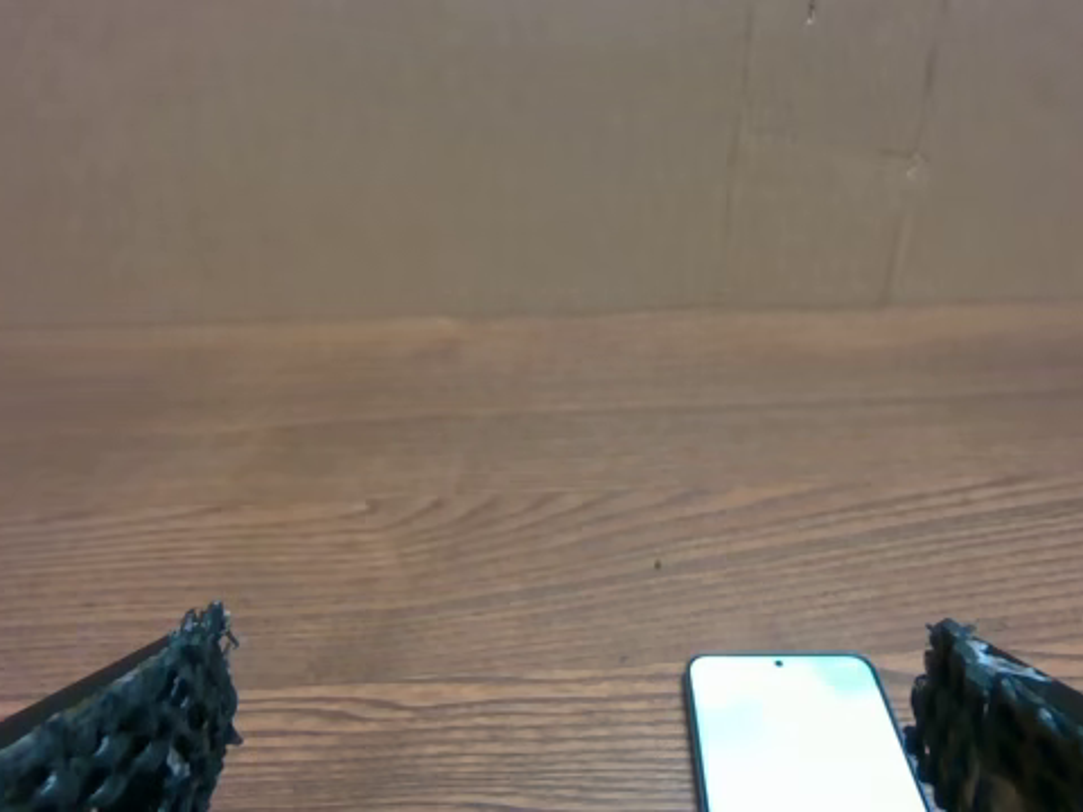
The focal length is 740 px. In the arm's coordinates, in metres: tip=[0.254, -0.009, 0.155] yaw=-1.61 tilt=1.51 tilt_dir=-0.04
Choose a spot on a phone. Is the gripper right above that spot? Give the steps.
Phone: pixel (795, 731)
Going straight down, the gripper lands: below the picture
Gap right in the picture ≈ 0.083 m
Gap up in the picture ≈ 0.111 m
Picture right, in the arm's axes = (cos(yaw), sin(yaw)) = (cos(-1.61), sin(-1.61)) = (-0.039, -0.999)
Picture up, in the arm's axes = (-sin(yaw), cos(yaw)) = (0.999, -0.039)
Move = gap right · picture right + gap up · picture up = 0.083 · (-0.039, -0.999) + 0.111 · (0.999, -0.039) = (0.108, -0.087) m
New position = tip + move = (0.254, -0.009) + (0.108, -0.087) = (0.362, -0.096) m
Distance to move = √(0.108² + (-0.087)²) = 0.139 m
Lined up (within 0.02 m)? 0.139 ≥ 0.02, so no
